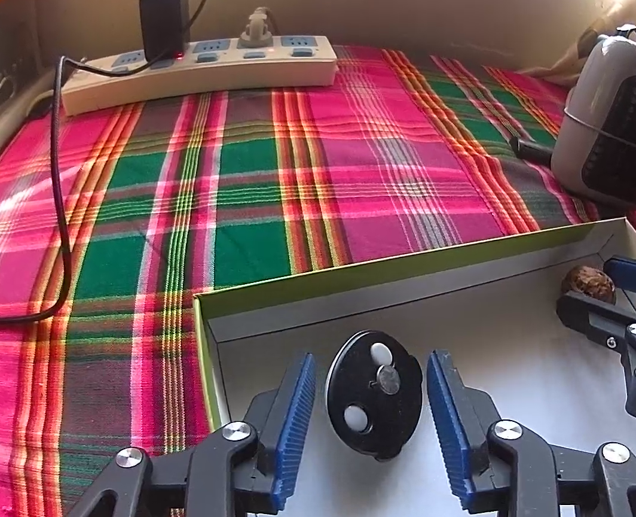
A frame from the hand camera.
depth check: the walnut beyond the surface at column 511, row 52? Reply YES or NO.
NO
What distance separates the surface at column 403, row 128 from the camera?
About 10.4 inches.
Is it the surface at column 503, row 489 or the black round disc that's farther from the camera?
The black round disc is the farther one.
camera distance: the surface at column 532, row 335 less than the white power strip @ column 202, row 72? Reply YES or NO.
YES
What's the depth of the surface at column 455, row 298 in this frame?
The depth is 6.5 inches.
